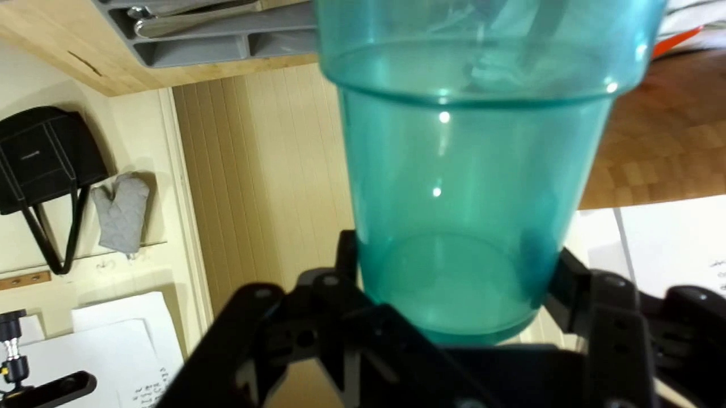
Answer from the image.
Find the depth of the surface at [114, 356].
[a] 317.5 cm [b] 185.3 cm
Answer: b
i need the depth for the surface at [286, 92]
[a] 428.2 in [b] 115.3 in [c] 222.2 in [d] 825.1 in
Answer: b
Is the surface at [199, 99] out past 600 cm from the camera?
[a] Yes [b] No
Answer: b
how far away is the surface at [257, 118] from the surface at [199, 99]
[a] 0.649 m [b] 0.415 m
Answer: b
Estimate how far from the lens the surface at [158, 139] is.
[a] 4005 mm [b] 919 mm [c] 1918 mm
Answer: c
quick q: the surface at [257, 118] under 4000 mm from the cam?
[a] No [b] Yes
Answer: b
